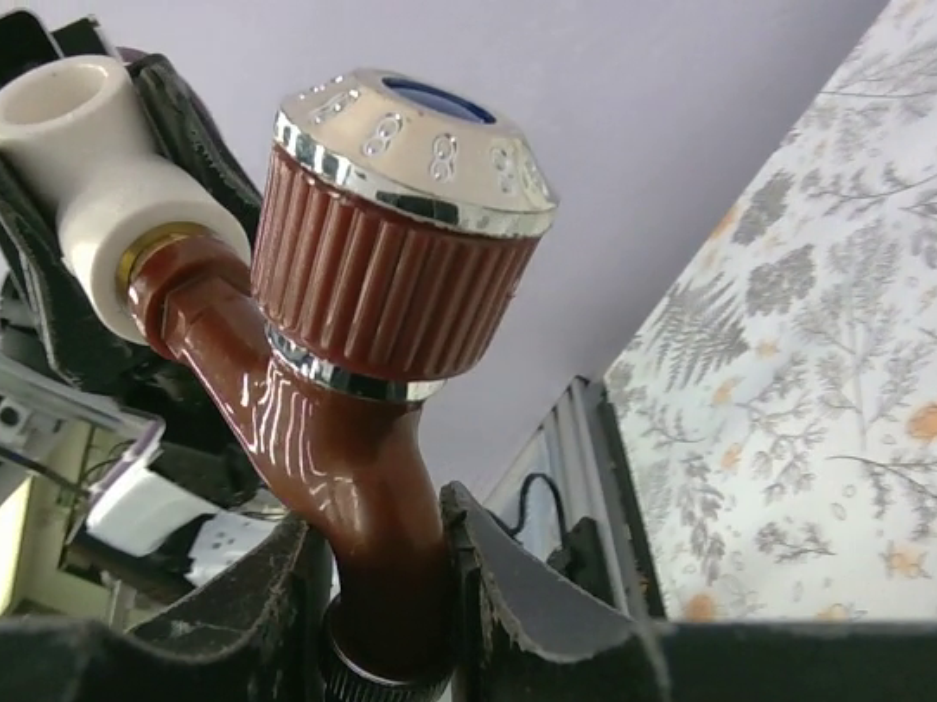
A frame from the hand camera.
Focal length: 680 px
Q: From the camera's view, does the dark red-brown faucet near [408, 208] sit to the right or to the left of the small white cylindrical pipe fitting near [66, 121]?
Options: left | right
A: right
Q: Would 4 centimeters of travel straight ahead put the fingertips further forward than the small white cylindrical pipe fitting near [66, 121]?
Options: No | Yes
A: No
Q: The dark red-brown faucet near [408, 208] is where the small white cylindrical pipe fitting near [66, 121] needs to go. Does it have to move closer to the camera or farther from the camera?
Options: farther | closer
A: closer
